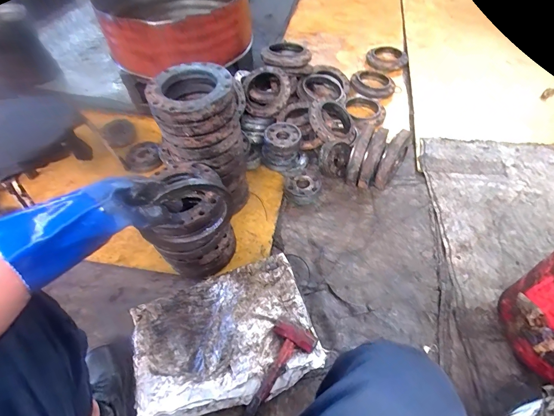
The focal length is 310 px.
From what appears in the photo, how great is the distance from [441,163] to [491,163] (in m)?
0.17

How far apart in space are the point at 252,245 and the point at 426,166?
0.65 metres

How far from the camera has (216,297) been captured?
2.735ft

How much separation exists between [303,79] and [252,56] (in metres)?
0.35

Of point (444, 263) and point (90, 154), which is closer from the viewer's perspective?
point (444, 263)

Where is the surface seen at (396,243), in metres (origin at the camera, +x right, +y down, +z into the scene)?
(0.349, 0.105, 0.917)

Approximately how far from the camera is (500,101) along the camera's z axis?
53.14 inches

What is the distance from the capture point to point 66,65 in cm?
177.1

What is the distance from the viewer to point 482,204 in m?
0.99

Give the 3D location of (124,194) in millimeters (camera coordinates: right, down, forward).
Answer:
(-210, -19, 434)

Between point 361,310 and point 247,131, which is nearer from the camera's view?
point 361,310

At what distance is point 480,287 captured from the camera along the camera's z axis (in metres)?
0.84

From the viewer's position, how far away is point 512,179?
1048 millimetres

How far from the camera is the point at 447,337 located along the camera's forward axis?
0.77m

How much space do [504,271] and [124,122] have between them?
1.34 m

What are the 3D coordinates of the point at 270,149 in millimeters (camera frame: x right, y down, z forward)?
(-21, -188, 1008)

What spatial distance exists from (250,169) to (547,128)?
120.3 cm

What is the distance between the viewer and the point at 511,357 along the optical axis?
2.430 ft

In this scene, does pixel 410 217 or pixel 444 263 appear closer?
pixel 444 263

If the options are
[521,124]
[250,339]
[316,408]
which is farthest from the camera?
[521,124]

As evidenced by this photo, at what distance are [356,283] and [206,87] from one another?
645 mm

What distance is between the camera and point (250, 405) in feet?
2.22

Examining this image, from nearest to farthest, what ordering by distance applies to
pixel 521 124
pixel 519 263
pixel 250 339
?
pixel 250 339 < pixel 519 263 < pixel 521 124
